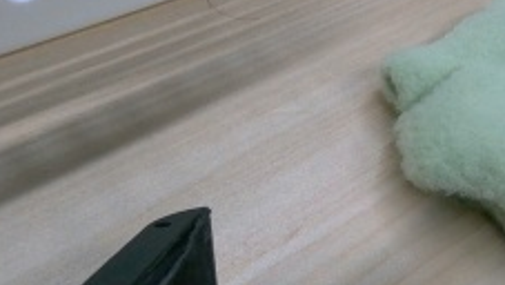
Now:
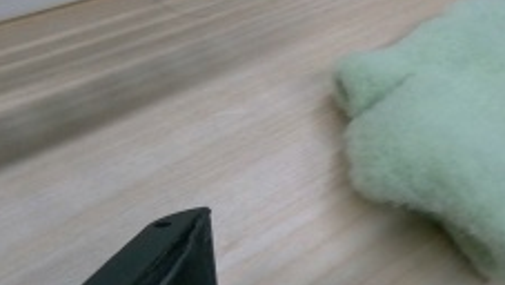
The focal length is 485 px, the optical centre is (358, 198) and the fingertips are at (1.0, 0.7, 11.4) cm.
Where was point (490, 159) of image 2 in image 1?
out of view
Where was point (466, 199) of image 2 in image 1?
out of view
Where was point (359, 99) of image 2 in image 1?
[407, 93]
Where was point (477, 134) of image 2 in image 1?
out of view
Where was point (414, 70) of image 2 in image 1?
[460, 63]
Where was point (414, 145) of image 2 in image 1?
[465, 135]
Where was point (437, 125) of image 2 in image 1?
[486, 116]
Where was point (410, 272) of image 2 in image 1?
[462, 258]
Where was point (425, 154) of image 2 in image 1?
[476, 144]
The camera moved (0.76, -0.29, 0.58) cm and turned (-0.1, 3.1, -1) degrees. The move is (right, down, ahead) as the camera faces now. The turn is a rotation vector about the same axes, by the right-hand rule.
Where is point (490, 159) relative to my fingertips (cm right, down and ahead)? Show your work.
In image 1: out of view, so can't triangulate
Estimated depth ≈ 13.2 cm
Right of the camera = (x − centre x) × depth / focal length = (490 − 358) × 13.2 / 485 = 3.6 cm
Down from the camera = (y − centre y) × depth / focal length = (159 − 198) × 13.2 / 485 = -1.1 cm
Offset = (right, down, depth) − fingertips = (3.6, -1.1, 13.2) − (1.0, 0.7, 11.4) = (2.6, -1.8, 1.8) cm
Between the fingers? no
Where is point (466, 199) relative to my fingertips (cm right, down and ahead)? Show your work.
In image 1: out of view, so can't triangulate
Estimated depth ≈ 12.7 cm
Right of the camera = (x − centre x) × depth / focal length = (466 − 358) × 12.7 / 485 = 2.8 cm
Down from the camera = (y − centre y) × depth / focal length = (199 − 198) × 12.7 / 485 = 0.0 cm
Offset = (right, down, depth) − fingertips = (2.8, 0.0, 12.7) − (1.0, 0.7, 11.4) = (1.8, -0.7, 1.3) cm
Between the fingers? no
